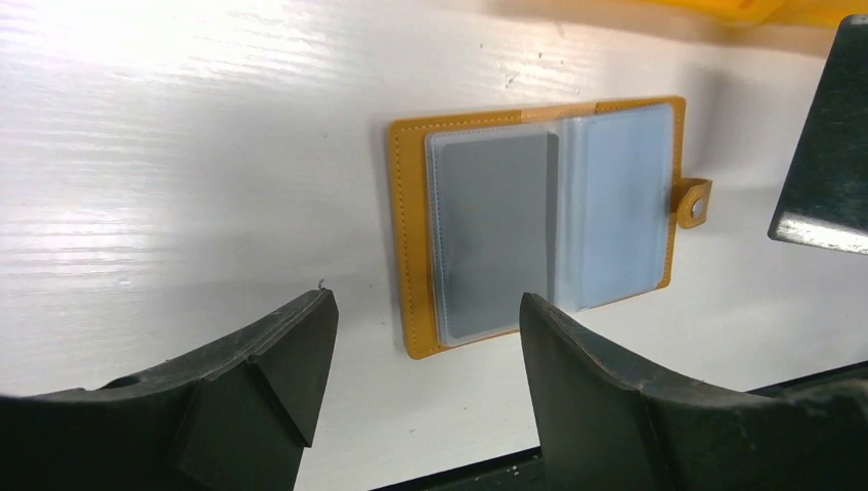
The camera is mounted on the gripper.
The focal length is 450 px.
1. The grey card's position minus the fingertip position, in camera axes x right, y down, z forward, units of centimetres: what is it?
[2.7, -5.3, 4.0]
